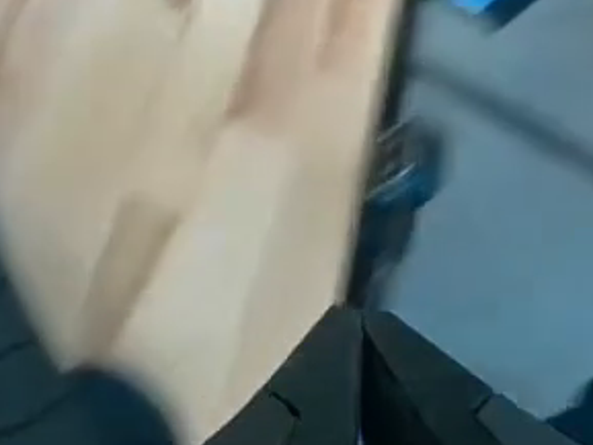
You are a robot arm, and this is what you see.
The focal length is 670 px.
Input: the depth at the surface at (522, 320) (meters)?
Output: About 1.554 m from the camera.
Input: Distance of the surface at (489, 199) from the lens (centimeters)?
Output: The surface at (489, 199) sits about 164.7 cm away.
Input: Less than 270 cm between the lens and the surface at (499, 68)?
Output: Yep.
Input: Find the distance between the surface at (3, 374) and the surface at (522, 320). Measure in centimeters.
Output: Around 146.0 cm.
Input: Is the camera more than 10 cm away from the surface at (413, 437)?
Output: Nope.
